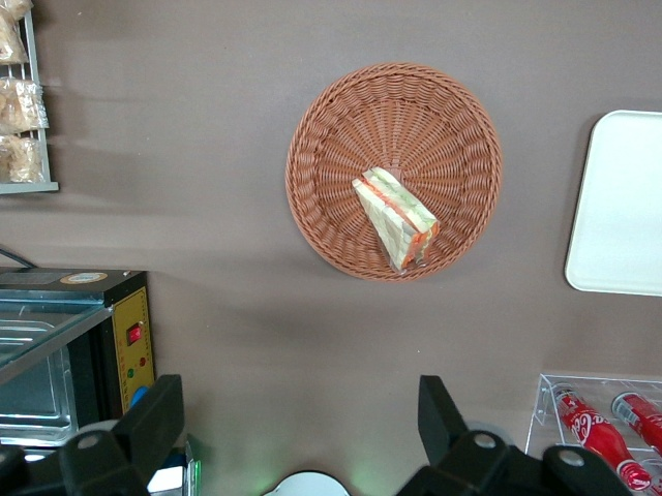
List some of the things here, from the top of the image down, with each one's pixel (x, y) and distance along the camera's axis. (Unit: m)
1. gray wire rack: [26, 29], 0.560 m
2. brown wicker basket: [418, 123], 0.573 m
3. packaged bread: [21, 161], 0.579 m
4. wrapped sandwich: [407, 229], 0.486 m
5. white tray: [615, 247], 0.604 m
6. black toaster oven: [76, 345], 0.527 m
7. clear plastic bin: [546, 429], 0.671 m
8. red cola bottle: [593, 431], 0.552 m

